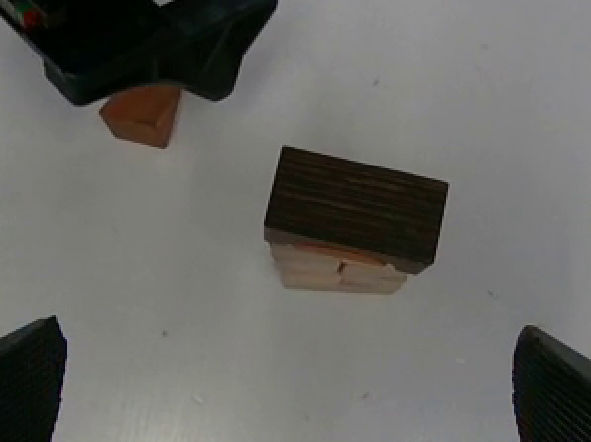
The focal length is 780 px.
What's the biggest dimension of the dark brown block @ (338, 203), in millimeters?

Approx. 59 millimeters.

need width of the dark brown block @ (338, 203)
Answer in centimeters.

Approx. 3.1 centimeters.

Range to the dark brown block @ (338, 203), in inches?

Approx. 10.5 inches.

